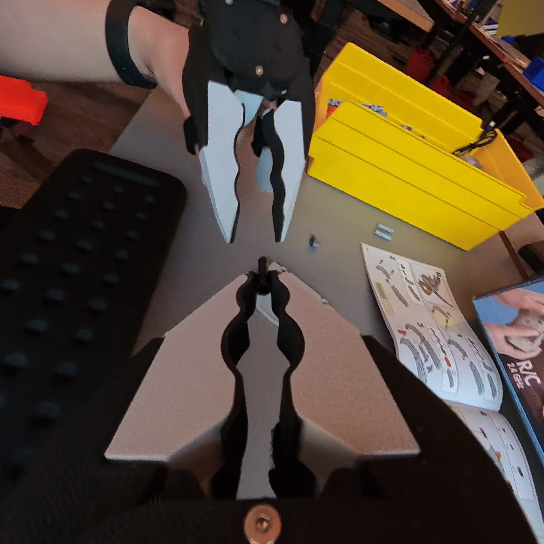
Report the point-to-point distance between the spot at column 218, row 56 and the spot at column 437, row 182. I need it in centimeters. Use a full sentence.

Measured point to point, the spot at column 218, row 56 and the spot at column 437, row 182 are 29.9 cm apart.

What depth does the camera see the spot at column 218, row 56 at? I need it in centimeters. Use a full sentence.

Seen from the camera, the spot at column 218, row 56 lies at a depth of 22.1 cm.

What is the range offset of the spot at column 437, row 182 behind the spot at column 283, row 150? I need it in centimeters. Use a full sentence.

The spot at column 437, row 182 sits deeper in the scene than the spot at column 283, row 150, by 15.4 cm.

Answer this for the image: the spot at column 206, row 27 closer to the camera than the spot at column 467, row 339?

Yes

